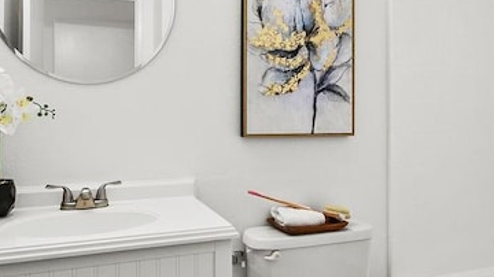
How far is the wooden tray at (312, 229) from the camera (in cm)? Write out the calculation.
Edges: (267, 224), (348, 226)
Physical size ≈ 30.4 cm
Apparent size = sqrt((348 - 267)^2 + (226 - 224)^2) = 81 px
Focal length ≈ 460 px
Distance from the camera = focal length * physical size / apparent size = 460 * 30.4 / 81 = 172.6 cm
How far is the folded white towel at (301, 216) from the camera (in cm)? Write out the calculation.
Edges: (270, 215), (325, 219)
Physical size ≈ 20.8 cm
Apparent size = sqrt((325 - 270)^2 + (219 - 215)^2) = 55 px
Distance from the camera = focal length * physical size / apparent size = 460 * 20.8 / 55 = 174.0 cm
